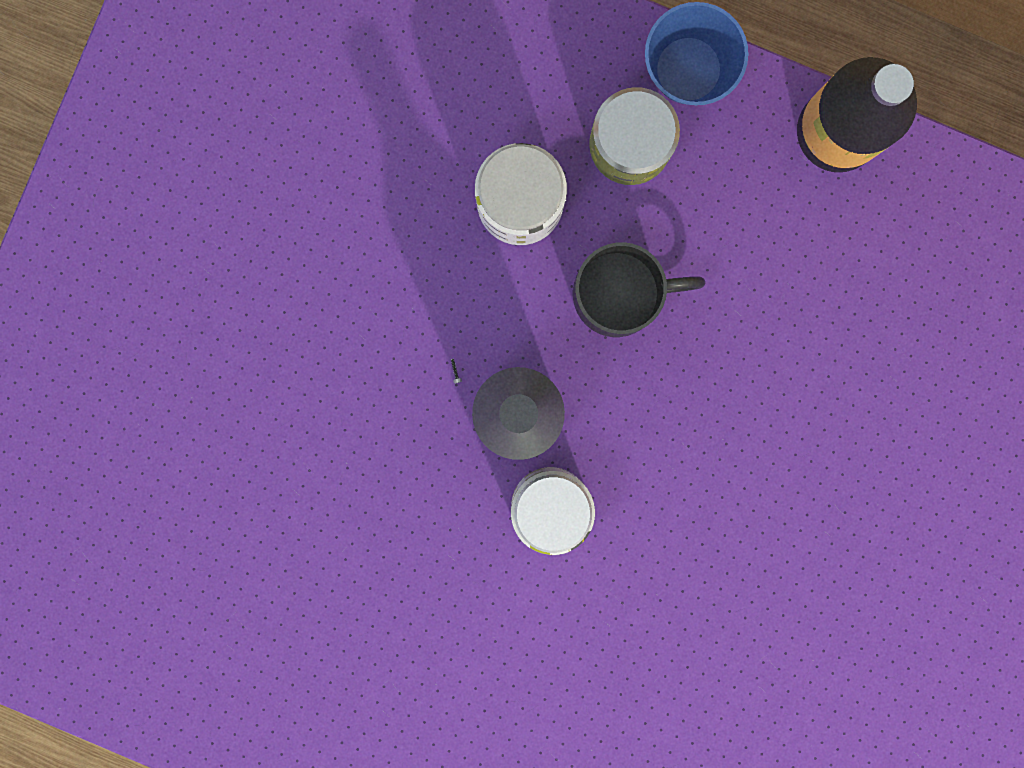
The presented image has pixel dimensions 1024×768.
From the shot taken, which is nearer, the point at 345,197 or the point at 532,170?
the point at 532,170

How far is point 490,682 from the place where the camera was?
2.070 m

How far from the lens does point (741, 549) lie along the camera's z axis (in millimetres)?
2071

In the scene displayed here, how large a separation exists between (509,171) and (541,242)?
15.9 cm

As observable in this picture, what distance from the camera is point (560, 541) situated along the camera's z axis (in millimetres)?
1921

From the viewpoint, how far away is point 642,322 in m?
2.069

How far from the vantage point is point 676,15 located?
1996 mm

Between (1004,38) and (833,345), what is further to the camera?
(1004,38)

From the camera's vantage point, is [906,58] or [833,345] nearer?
[833,345]

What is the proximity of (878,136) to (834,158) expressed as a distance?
12.1 cm

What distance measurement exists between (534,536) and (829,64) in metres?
1.114

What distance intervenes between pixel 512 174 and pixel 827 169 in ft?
1.035

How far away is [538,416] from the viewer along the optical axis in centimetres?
183.5

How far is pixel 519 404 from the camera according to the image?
1.771 m

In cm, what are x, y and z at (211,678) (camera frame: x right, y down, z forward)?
(-27.0, 26.5, 207.0)

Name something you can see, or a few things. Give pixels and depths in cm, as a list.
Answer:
- bottle (518, 413): 177.1 cm
- jar (520, 193): 192.5 cm

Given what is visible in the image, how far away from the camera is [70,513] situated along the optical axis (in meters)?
2.071

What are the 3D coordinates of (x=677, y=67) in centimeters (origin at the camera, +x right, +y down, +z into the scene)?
(14.9, -28.5, 207.1)
